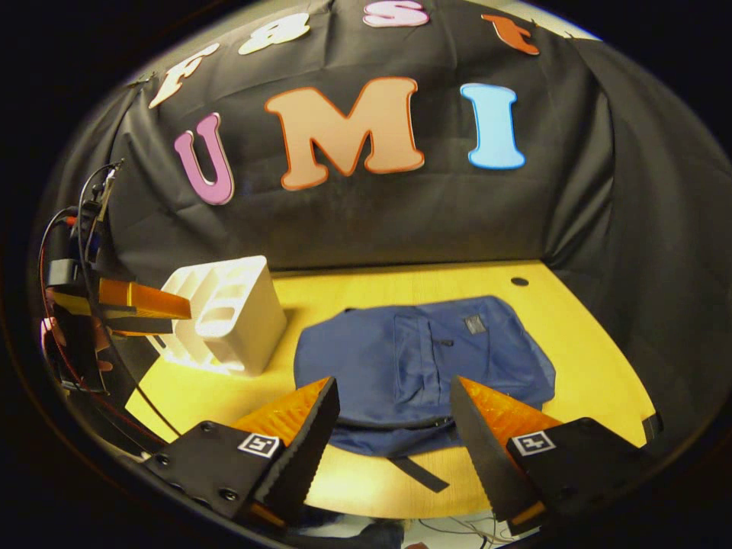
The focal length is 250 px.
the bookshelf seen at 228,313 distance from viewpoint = 403 mm
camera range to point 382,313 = 438 mm
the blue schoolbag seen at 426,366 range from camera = 315 mm
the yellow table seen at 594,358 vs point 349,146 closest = the yellow table seen at 594,358
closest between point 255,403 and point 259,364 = point 255,403
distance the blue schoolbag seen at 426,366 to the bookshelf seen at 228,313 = 359 mm
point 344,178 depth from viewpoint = 564 mm
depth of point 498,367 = 291 mm
